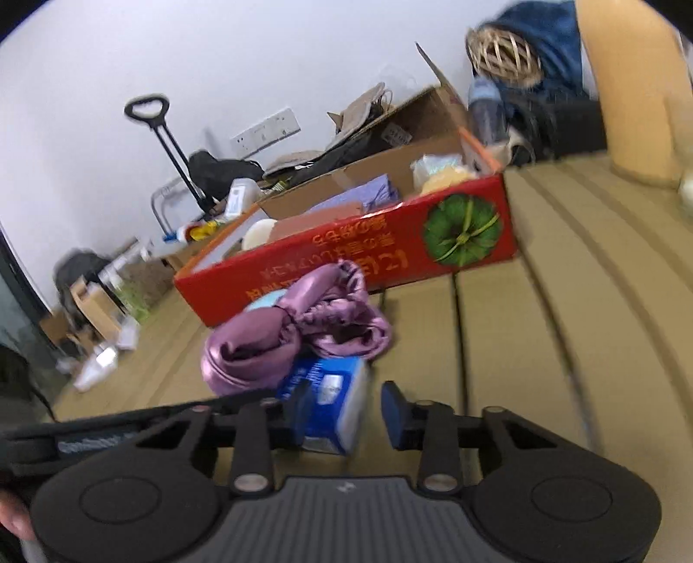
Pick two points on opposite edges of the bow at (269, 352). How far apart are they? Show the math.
Physical size ≈ 11.0 cm
Opposite edges: (208, 384), (369, 301)
Apparent size = √((369 − 208)² + (384 − 301)²) = 181 px
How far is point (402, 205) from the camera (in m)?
0.209
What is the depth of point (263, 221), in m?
0.390
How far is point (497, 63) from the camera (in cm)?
53.8
